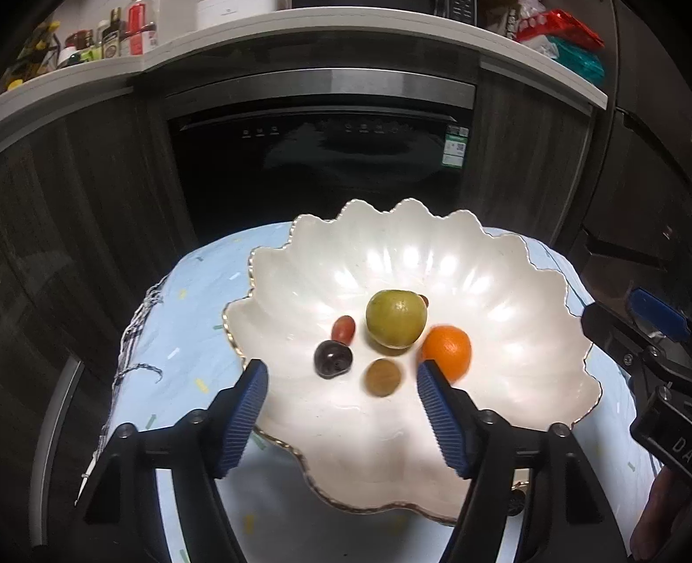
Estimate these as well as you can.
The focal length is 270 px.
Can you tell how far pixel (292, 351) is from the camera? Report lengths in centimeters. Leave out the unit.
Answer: 19.4
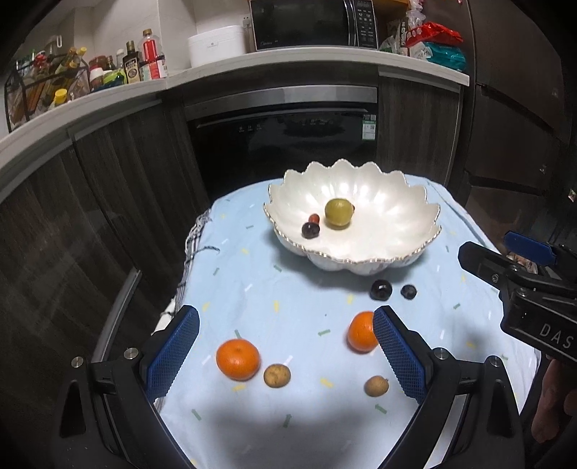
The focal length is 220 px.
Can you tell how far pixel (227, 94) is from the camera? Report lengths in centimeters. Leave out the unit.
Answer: 50.5
